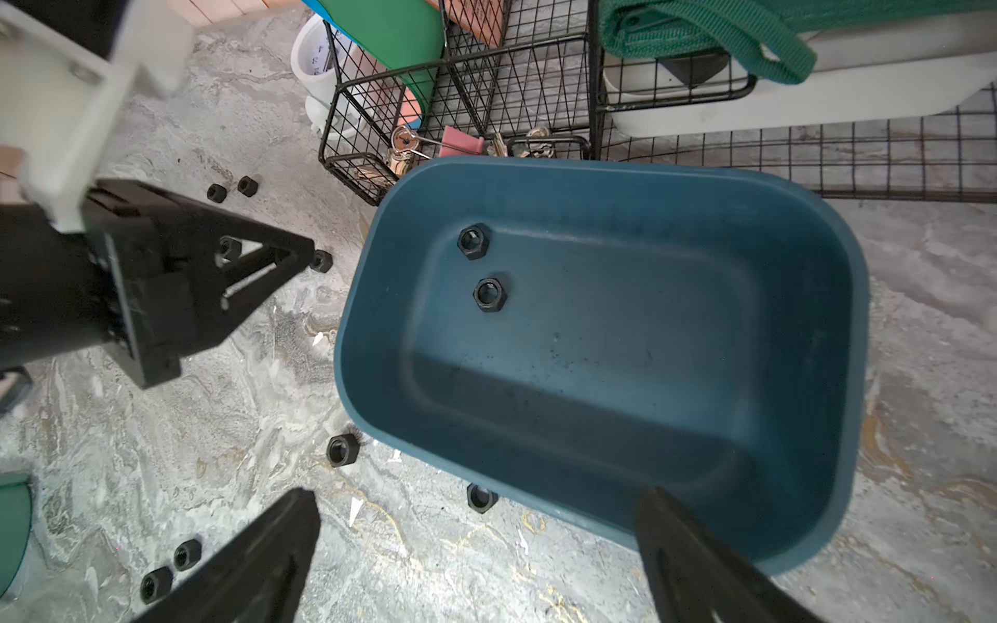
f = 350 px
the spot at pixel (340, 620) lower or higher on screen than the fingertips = lower
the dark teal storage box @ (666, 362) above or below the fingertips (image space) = above
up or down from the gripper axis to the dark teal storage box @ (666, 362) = down
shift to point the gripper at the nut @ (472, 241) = 0.8 cm left, 1.0 cm up
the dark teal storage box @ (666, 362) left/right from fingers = 11.3 cm right
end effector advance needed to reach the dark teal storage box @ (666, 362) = 11.6 cm
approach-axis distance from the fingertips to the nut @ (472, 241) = 20.1 cm
